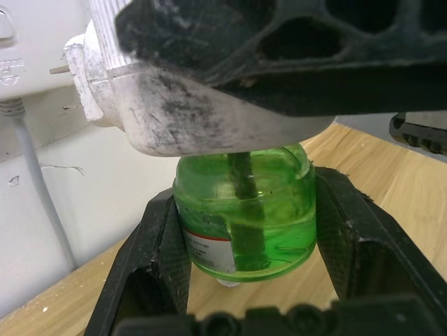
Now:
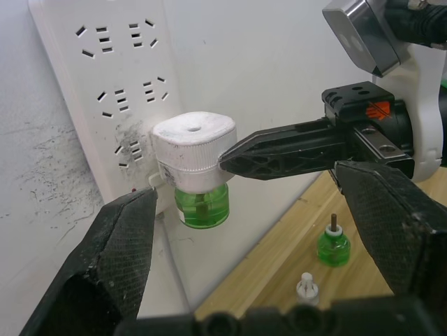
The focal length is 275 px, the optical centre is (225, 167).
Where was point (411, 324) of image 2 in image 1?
on the gripper
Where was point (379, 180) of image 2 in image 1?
on the gripper
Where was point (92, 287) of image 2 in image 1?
on the gripper
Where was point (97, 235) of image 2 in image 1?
on the gripper
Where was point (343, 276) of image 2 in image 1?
hidden
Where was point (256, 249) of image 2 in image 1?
hidden
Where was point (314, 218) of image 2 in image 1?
hidden
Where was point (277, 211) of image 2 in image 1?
hidden
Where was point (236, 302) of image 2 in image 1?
hidden
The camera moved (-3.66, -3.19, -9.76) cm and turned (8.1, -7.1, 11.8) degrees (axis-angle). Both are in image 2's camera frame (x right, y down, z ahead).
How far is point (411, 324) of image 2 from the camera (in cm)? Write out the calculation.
In image 1: it moves with the camera, so can't triangulate
Depth: about 5.0 cm
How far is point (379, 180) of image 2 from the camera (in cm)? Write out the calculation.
In image 1: it moves with the camera, so can't triangulate
Depth: about 7.7 cm
